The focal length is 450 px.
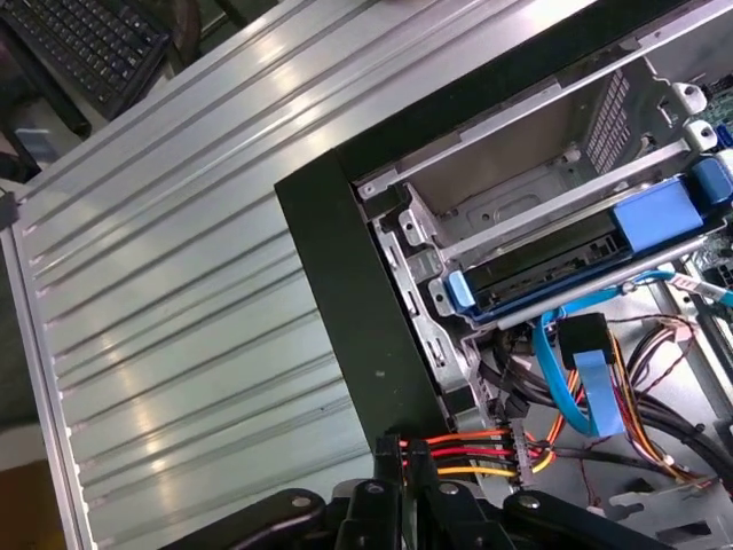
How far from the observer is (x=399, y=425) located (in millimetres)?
188

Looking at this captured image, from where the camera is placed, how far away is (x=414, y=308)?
197 mm

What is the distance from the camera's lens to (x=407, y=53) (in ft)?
1.30

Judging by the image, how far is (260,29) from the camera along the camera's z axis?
17.56 inches

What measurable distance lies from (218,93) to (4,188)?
0.32 metres

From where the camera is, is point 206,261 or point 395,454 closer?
point 395,454

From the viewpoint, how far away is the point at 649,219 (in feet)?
0.59

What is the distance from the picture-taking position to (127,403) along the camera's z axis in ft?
1.51

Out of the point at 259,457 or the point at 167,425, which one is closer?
the point at 259,457

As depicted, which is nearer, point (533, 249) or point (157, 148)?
point (533, 249)

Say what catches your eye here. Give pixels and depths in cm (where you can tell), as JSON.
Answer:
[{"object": "disk", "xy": [550, 258], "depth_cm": 19.4}, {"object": "blue data cable", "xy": [556, 367]}]

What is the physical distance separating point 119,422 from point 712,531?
1.603 ft

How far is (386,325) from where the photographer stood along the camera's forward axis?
0.20 m

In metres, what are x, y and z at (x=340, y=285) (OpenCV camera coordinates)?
(-0.011, 0.002, 0.203)

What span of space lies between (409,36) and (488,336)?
27.1cm

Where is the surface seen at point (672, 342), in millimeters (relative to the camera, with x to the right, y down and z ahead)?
(197, 39, 288)

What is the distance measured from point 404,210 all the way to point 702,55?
209 millimetres

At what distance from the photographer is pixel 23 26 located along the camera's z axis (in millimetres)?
664
